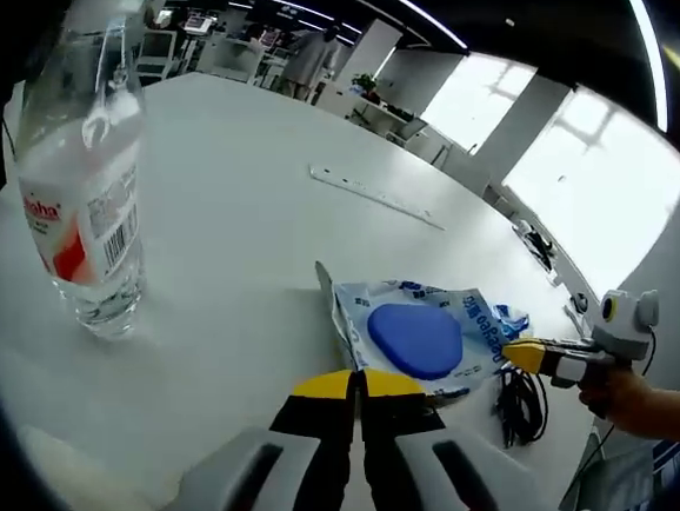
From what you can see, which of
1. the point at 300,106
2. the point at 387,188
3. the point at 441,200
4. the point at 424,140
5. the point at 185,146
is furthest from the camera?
the point at 424,140

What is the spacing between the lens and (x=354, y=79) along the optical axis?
114.80 inches

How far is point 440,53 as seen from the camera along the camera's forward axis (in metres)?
3.663

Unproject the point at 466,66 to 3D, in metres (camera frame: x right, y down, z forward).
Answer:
(2.208, -3.477, 3.092)

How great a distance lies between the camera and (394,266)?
0.291 metres

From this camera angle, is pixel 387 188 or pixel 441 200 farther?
pixel 441 200

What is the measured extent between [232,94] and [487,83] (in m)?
4.080

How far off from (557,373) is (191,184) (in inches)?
16.36

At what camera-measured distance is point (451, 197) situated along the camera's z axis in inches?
29.21

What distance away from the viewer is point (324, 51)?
1843mm

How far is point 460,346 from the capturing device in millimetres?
211

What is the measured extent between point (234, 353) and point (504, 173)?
3.198 meters

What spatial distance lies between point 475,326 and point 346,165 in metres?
0.365

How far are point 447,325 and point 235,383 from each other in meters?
0.197

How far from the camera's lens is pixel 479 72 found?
2826 millimetres

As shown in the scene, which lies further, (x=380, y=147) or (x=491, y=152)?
(x=491, y=152)

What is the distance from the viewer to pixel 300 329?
17.6 cm

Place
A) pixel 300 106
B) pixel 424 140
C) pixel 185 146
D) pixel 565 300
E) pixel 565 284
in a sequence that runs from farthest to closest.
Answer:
pixel 424 140, pixel 565 284, pixel 565 300, pixel 300 106, pixel 185 146

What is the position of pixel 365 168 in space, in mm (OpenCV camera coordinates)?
(51, -182, 498)

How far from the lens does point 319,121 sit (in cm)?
63.1

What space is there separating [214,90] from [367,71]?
555.5 centimetres

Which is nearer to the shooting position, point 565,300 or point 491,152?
point 565,300

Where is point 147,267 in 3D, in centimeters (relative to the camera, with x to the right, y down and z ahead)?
(-14.3, 0.8, 14.2)
